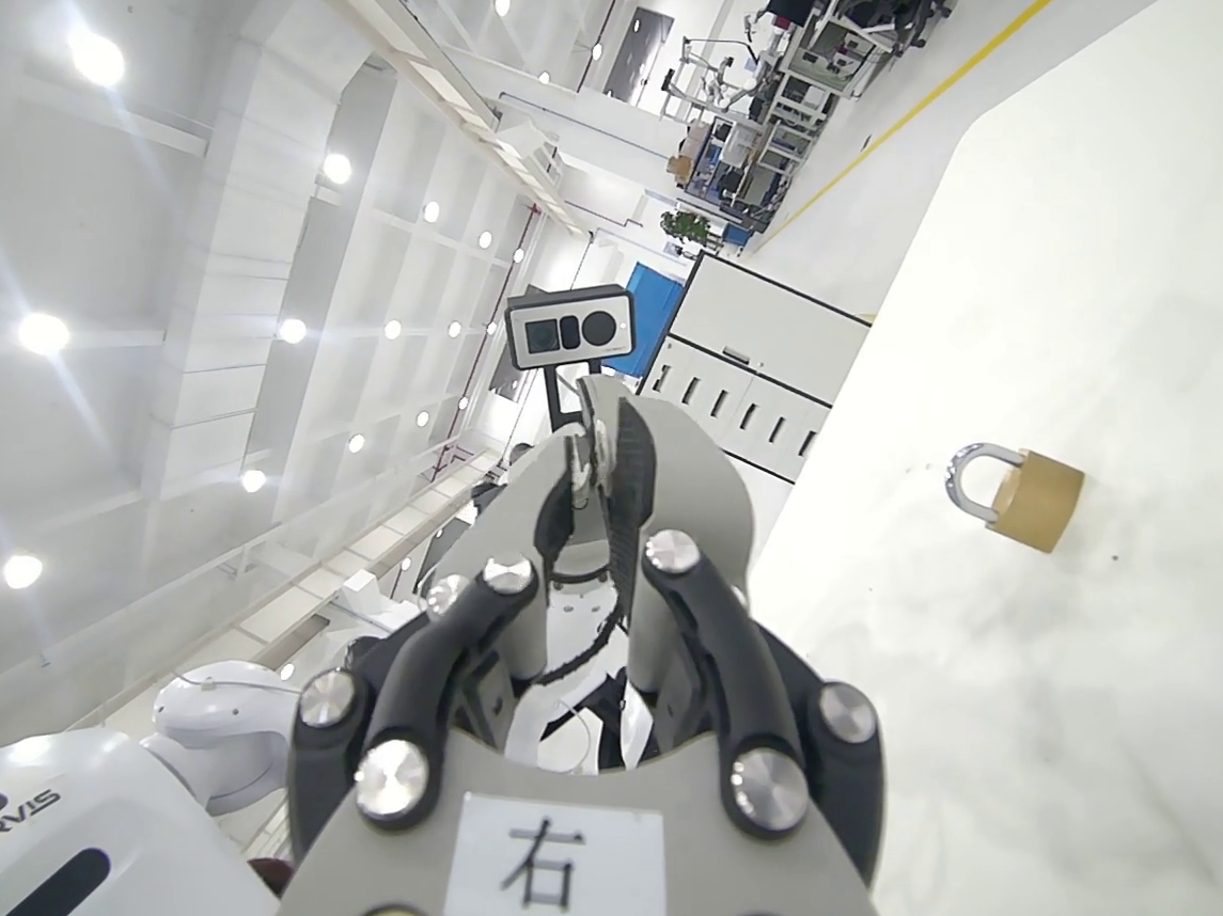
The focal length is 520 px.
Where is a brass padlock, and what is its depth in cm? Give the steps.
Pixel: (1031, 509)
Endpoints: (948, 465), (1071, 515)
Apparent span = sqrt((1071 - 948)^2 + (515 - 465)^2) = 133 px
Physical span: about 6.0 cm
Depth = focal length * physical span / apparent span = 520 * 6.0 / 133 = 23.5 cm
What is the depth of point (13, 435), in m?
2.515
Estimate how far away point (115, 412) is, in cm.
299.4
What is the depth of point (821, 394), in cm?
190.0
